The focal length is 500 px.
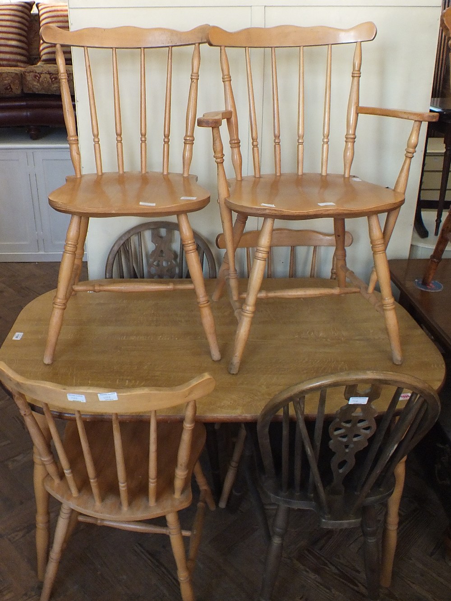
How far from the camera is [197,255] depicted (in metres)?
1.31

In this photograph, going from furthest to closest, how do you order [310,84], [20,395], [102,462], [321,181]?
[310,84], [321,181], [102,462], [20,395]

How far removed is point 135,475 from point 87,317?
0.58m

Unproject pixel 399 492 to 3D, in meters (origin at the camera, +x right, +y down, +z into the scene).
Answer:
(0.41, 0.45, 1.18)

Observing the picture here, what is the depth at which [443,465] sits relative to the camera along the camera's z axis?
141 centimetres

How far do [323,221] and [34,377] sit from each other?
116 cm

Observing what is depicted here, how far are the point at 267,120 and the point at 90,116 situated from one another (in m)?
0.59

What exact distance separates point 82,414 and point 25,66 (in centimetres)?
277

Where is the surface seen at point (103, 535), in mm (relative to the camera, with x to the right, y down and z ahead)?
(-336, 646, 1377)

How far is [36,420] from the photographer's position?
1.03m

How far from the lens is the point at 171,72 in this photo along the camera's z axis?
1.47m

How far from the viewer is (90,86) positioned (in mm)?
1437

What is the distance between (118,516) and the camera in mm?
1014

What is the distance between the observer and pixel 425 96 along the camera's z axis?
5.56ft

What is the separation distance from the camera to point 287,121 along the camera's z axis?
1730 mm

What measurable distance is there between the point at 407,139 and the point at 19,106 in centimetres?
224

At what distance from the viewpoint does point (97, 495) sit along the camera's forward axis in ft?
3.32

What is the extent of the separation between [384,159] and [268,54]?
0.54m

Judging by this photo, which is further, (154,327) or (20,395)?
(154,327)

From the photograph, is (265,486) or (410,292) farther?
(410,292)

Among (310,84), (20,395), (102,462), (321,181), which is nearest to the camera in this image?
(20,395)

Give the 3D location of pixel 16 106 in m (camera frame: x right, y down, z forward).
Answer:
(-1.22, -1.13, 2.91)

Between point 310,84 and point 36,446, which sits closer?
point 36,446
